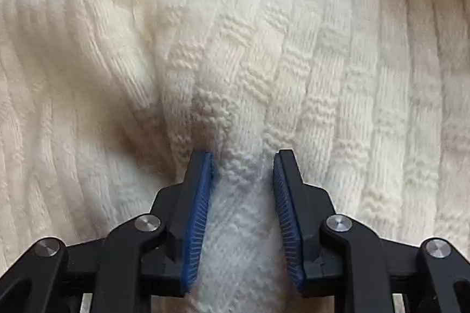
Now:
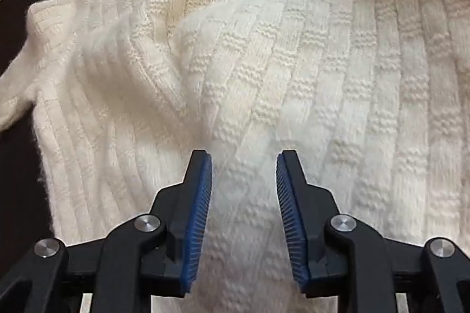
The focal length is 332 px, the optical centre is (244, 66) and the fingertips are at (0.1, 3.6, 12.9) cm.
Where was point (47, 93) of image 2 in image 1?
out of view
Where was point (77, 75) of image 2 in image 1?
[8, 29]
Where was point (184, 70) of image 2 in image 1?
[155, 59]
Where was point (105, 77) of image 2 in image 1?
[42, 39]
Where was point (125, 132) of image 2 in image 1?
[64, 117]
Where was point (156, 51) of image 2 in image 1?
[116, 19]
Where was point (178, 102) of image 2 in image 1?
[140, 97]
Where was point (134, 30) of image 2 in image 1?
out of view
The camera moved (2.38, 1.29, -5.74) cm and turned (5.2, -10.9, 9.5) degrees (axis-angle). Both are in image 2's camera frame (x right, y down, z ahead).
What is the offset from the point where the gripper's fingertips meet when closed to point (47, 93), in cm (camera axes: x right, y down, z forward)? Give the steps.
In image 1: out of view, so can't triangulate
Depth by eye ≈ 30.1 cm
Right of the camera ≈ -20.5 cm
Down from the camera ≈ 2.9 cm
Offset = (right, down, depth) - fingertips = (-20.5, 2.9, 30.1) - (0.1, 3.6, 12.9) = (-20.6, -0.7, 17.2) cm
If I closed now, would that point be between the fingertips? no
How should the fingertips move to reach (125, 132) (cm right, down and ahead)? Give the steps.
In image 1: (64, 117)
Lens distortion: too large to triangulate
Depth by eye ≈ 22.8 cm
Right of the camera ≈ -8.7 cm
Down from the camera ≈ 4.8 cm
Offset = (right, down, depth) - fingertips = (-8.7, 4.8, 22.8) - (0.1, 3.6, 12.9) = (-8.8, 1.2, 9.9) cm
If I closed now, would that point be between the fingertips? no
